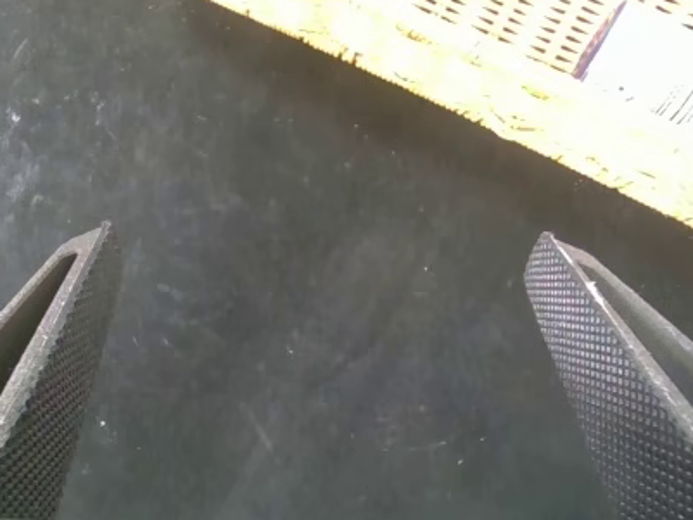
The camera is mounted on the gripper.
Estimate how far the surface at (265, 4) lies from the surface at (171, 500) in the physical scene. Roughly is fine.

251mm

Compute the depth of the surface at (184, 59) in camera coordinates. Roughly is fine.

298mm

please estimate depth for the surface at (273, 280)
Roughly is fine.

283mm

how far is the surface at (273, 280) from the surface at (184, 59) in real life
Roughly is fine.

130mm

